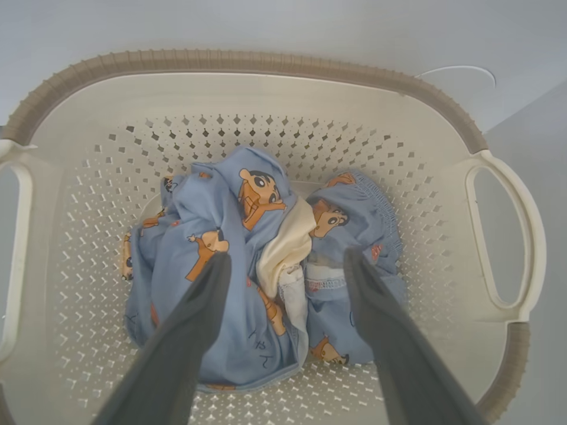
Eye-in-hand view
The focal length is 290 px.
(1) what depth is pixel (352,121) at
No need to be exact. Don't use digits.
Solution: Ten inches
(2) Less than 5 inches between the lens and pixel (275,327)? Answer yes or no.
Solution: No
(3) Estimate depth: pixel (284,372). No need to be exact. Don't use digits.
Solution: Nine inches
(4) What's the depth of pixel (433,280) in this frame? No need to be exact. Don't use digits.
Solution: Ten inches
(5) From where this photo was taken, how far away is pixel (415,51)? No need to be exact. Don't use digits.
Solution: Eight inches
